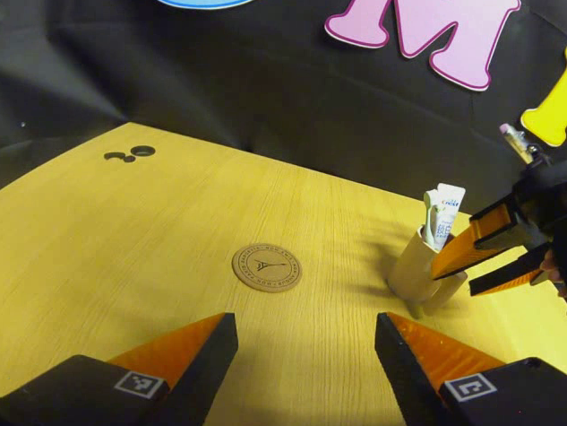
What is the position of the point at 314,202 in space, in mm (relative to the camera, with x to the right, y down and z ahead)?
(59, -23, 539)

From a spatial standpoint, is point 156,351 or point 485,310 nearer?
point 156,351

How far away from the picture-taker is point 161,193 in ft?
1.439

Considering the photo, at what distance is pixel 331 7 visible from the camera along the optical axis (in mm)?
379

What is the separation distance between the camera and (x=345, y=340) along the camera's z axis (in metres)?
0.282

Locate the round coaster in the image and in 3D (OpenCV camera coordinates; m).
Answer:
[267, 267], at (-0.021, 0.079, 0.358)

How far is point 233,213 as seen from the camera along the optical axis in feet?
1.453

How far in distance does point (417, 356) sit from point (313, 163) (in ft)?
1.886

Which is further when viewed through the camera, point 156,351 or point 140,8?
point 140,8

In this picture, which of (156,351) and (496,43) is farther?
(496,43)

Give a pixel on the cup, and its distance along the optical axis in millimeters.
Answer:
(408,272), 346 millimeters

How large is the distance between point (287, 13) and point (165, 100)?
13.11 inches

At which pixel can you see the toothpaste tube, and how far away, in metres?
(444, 212), 0.342 metres

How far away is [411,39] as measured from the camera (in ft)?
1.317

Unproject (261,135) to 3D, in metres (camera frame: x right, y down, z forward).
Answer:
(-0.051, -0.190, 0.606)

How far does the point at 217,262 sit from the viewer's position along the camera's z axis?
13.68 inches

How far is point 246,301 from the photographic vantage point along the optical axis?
305 mm

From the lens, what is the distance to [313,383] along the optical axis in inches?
9.02

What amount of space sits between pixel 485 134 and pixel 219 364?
2.225ft

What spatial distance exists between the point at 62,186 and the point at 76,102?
0.305 meters

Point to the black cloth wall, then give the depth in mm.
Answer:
(239,87), 523 mm
